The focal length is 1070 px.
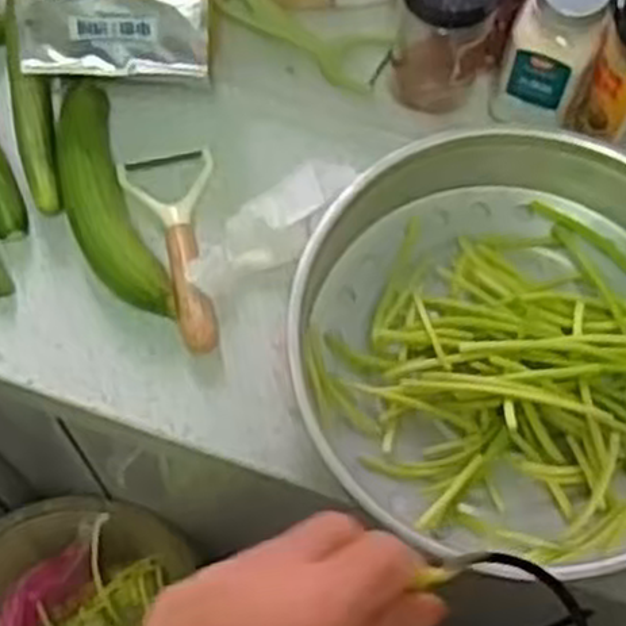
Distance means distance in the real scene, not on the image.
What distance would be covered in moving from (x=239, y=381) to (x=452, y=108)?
231mm

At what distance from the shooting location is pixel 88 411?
63.1cm

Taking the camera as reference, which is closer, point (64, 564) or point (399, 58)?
point (399, 58)

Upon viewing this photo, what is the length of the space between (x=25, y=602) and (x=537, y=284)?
0.696 meters

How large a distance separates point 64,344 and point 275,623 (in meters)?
0.356

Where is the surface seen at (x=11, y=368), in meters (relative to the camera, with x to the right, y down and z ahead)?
(-0.179, 0.033, 0.631)

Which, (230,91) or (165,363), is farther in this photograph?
(230,91)

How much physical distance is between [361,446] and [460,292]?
0.362 ft

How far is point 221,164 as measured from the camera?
695 millimetres

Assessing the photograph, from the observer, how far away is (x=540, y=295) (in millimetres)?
633

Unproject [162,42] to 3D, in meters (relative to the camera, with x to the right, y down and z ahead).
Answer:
(-0.088, -0.159, 0.624)

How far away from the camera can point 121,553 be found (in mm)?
1100

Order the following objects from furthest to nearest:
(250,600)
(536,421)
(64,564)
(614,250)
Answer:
(64,564)
(614,250)
(536,421)
(250,600)

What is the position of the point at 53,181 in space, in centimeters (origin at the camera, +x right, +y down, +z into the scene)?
(-16.0, -8.1, 65.3)

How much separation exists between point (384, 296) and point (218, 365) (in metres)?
0.108

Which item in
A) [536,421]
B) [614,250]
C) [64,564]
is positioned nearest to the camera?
[536,421]

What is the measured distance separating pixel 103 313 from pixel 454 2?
10.91 inches

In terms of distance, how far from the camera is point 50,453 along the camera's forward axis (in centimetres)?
114.5

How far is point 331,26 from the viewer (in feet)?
2.356

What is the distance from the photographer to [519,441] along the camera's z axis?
0.613 m

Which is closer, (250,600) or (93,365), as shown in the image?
(250,600)

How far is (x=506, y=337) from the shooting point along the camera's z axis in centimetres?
62.5

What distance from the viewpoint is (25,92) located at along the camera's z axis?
67.5 cm
